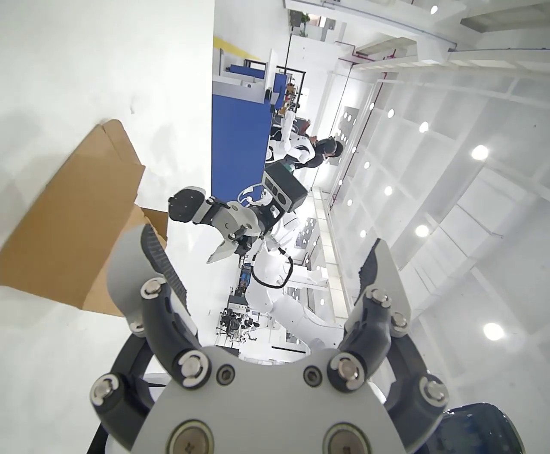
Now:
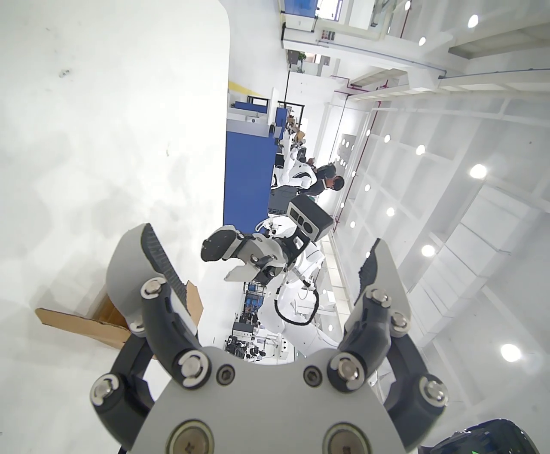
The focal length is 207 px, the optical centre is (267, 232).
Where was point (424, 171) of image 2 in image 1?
[426, 149]
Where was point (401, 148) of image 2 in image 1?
[404, 124]
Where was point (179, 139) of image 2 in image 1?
[152, 93]
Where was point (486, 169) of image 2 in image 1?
[487, 150]
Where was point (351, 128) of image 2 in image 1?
[354, 100]
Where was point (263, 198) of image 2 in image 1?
[257, 171]
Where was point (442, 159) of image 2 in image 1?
[445, 138]
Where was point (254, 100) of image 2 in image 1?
[251, 64]
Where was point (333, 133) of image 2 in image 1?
[335, 104]
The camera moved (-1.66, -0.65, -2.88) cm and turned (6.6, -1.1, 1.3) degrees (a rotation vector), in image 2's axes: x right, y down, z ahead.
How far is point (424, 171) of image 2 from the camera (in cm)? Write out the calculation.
Match in image 1: (426, 149)
Lens distortion: too large to triangulate
Depth ≈ 412.8 cm
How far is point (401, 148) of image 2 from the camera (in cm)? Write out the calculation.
Match in image 1: (404, 124)
Lens distortion: small
Corrected for the turn = (404, 124) rotated by (-6.6, 1.1, -1.3) degrees = (400, 149)
Shift in x = 400 - 401 = -1 px, too small to triangulate
Depth ≈ 490.4 cm
